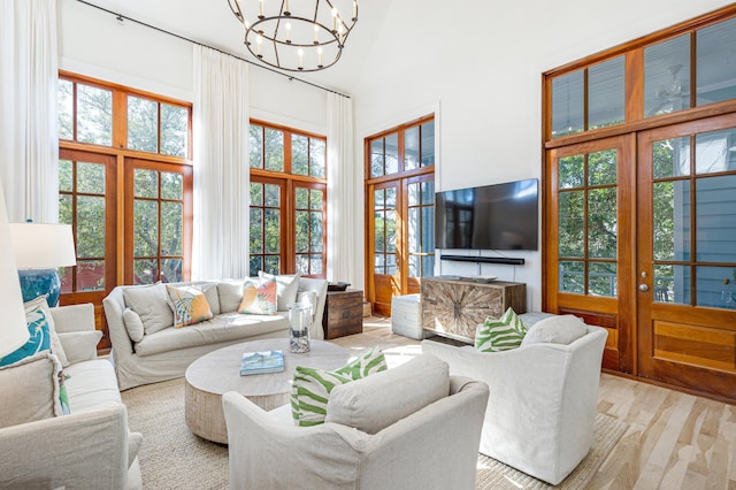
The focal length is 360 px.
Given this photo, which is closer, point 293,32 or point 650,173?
point 650,173

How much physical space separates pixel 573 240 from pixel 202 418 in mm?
3619

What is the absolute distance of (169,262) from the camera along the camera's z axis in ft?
14.9

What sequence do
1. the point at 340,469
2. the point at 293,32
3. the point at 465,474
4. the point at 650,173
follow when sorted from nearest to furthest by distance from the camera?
1. the point at 340,469
2. the point at 465,474
3. the point at 650,173
4. the point at 293,32

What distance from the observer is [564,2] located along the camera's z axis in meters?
3.72

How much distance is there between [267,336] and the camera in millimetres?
3963

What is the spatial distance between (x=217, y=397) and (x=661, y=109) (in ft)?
13.5

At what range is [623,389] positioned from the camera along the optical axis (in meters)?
3.09

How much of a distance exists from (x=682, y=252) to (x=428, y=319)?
252cm

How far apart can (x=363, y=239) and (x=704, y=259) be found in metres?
4.37

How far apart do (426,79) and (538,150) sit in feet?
6.83

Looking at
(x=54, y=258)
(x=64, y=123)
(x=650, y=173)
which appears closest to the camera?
(x=54, y=258)

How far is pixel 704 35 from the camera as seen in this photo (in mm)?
2980

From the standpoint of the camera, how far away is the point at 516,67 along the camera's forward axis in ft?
13.5

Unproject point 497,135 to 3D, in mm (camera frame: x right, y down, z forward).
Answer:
(1530, -1299, 4297)

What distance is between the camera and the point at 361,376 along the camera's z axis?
139 cm

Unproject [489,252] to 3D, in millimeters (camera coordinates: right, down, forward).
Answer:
(1469, 90, 4398)

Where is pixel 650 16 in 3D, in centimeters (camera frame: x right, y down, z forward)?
(247, -200, 318)

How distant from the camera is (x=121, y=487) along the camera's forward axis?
1.07m

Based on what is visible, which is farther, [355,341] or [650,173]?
[355,341]

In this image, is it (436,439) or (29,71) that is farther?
(29,71)

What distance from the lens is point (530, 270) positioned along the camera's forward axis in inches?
158

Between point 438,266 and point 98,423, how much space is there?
14.2ft
